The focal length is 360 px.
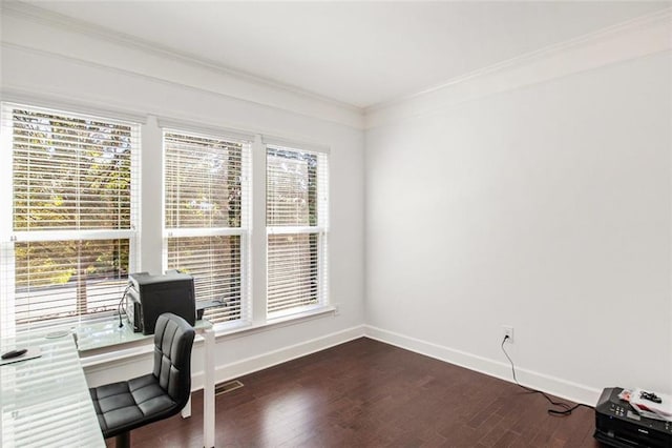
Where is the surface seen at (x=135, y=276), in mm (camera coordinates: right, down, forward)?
(-1294, 336, 2332)

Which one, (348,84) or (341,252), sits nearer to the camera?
(348,84)

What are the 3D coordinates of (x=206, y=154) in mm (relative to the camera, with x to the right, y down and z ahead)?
(-1097, -591, 3049)

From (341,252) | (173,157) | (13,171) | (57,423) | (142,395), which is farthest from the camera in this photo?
(341,252)

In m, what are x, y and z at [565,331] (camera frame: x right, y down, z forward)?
(1.77, 0.83, 2.79)

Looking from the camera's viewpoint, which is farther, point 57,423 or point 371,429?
point 371,429

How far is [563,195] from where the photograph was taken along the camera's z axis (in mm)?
2783

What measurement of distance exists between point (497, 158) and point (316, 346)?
2.54 meters

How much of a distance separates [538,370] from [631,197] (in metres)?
1.49

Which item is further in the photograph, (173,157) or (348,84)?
(348,84)

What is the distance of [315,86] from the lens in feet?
11.5

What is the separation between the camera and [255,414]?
99.7 inches

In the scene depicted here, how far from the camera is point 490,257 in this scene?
10.6 ft

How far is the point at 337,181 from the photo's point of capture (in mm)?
4039

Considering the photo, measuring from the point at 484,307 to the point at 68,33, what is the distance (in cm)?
379

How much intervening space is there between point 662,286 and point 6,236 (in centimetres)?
416

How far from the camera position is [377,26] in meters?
2.42

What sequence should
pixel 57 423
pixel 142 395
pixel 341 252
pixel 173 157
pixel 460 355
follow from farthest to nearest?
pixel 341 252
pixel 460 355
pixel 173 157
pixel 142 395
pixel 57 423

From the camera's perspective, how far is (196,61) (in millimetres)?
2893

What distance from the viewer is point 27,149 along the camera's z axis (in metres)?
2.25

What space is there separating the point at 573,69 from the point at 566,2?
2.31 ft

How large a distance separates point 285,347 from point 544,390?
2256mm

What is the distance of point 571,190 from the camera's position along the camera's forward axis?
108 inches
